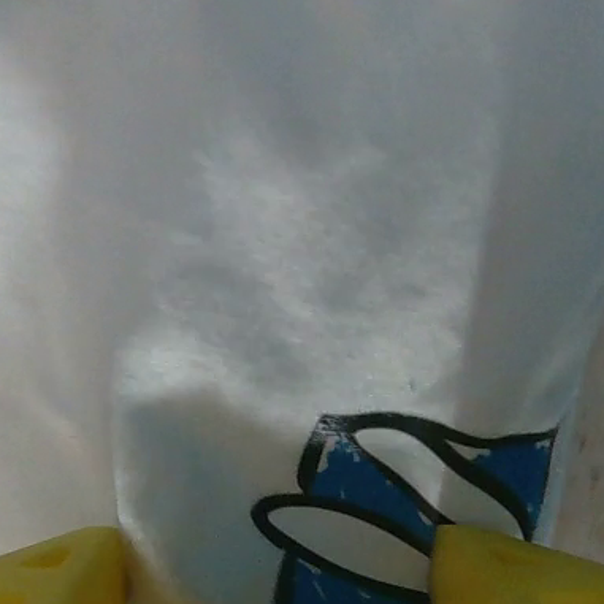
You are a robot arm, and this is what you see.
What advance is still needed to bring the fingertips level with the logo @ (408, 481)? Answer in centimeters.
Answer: 0.8 centimeters in the pointing direction.
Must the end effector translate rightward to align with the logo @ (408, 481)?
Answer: yes
